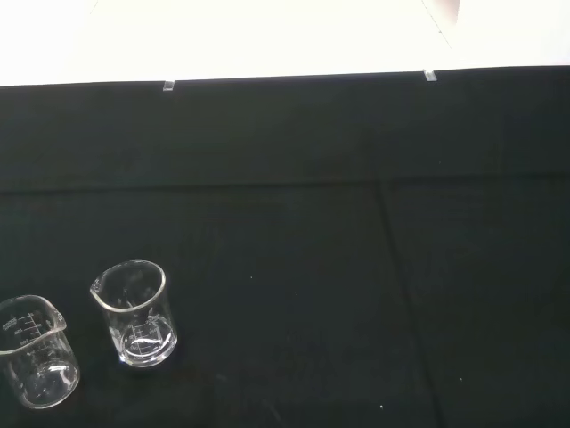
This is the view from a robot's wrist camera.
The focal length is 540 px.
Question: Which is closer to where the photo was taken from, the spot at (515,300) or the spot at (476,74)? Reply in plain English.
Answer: The spot at (515,300), by the look of it.

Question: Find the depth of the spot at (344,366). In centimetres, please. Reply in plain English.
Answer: Roughly 57.3 centimetres.

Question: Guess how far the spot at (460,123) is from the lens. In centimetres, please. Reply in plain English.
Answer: I'd estimate 93.0 centimetres.

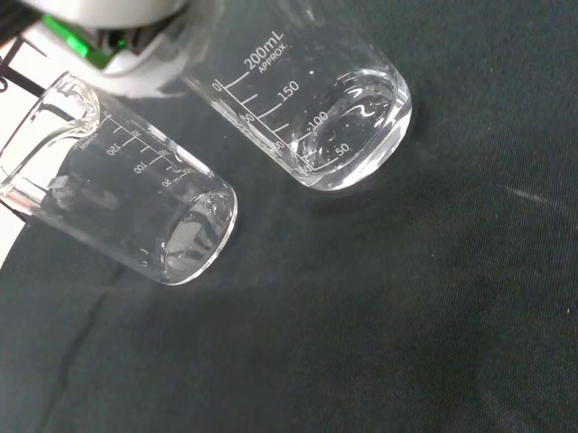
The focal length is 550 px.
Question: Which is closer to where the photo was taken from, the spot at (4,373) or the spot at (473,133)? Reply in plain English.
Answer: The spot at (473,133), by the look of it.

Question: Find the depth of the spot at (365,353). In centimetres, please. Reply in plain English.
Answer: Roughly 18.2 centimetres.

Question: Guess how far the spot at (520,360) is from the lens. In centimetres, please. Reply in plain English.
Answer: I'd estimate 14.8 centimetres.

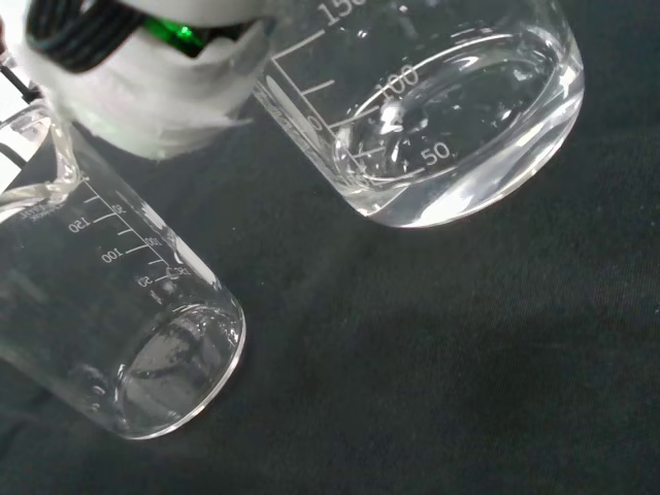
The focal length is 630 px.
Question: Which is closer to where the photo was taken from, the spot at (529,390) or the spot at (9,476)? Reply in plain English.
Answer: The spot at (529,390), by the look of it.

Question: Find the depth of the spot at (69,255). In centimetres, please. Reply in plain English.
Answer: Roughly 17.4 centimetres.

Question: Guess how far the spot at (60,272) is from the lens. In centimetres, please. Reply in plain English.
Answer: I'd estimate 17.5 centimetres.

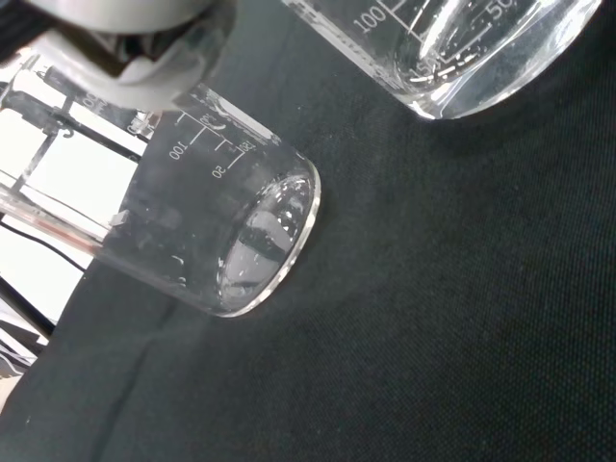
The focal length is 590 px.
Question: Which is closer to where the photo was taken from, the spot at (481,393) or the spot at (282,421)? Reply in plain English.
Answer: The spot at (481,393), by the look of it.

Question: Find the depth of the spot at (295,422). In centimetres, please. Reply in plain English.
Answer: Roughly 13.8 centimetres.

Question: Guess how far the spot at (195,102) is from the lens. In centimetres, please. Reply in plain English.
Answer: I'd estimate 17.2 centimetres.

